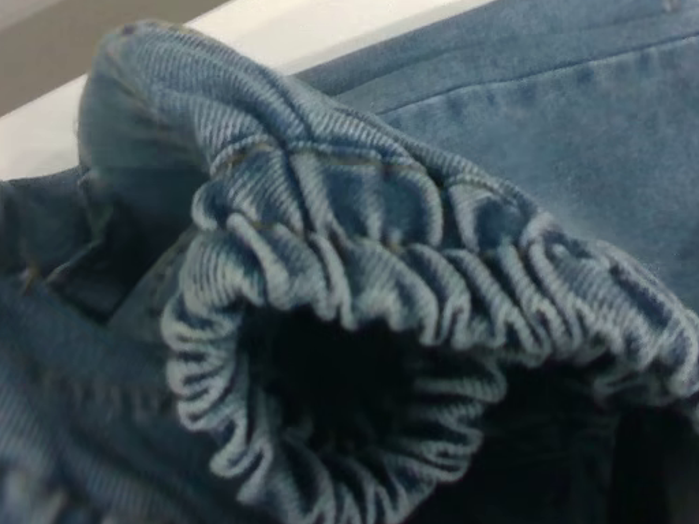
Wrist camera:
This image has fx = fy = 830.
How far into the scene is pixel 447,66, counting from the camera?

33.0 centimetres

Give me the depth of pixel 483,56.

33.4 centimetres

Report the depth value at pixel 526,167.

32.9 centimetres

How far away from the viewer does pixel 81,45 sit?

31.6 centimetres

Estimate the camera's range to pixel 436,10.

33.7 centimetres

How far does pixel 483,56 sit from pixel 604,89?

5.2 centimetres

